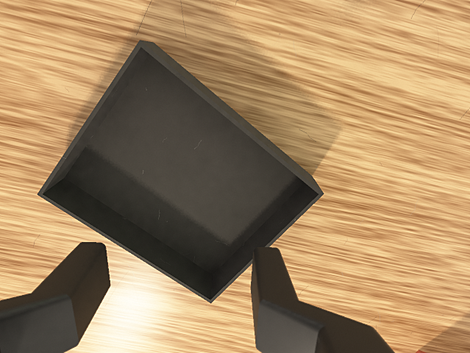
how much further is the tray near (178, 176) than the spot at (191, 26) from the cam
28 millimetres
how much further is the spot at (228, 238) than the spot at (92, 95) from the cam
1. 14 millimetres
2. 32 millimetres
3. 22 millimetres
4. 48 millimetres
2
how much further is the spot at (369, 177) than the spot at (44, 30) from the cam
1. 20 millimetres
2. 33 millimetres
2
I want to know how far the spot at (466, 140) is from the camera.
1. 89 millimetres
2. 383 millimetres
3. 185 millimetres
3
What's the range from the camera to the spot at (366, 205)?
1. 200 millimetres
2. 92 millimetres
1
